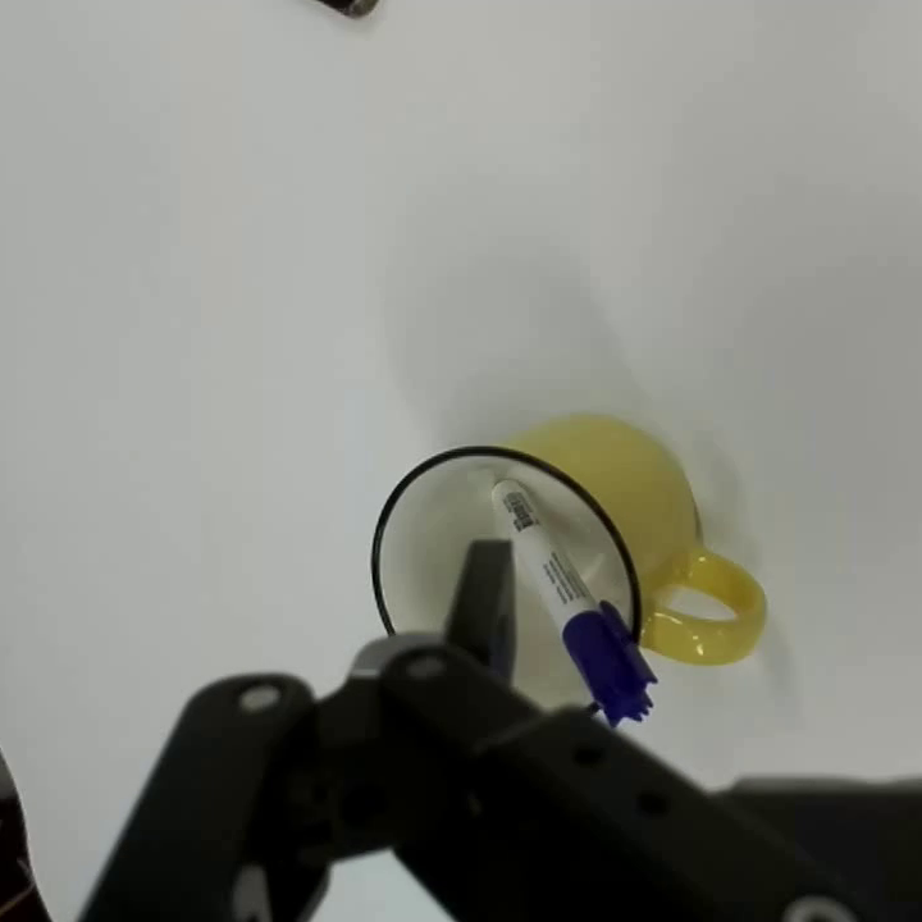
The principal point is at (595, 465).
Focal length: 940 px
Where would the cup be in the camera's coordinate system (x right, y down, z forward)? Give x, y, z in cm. (0.1, 0.3, 30.7)
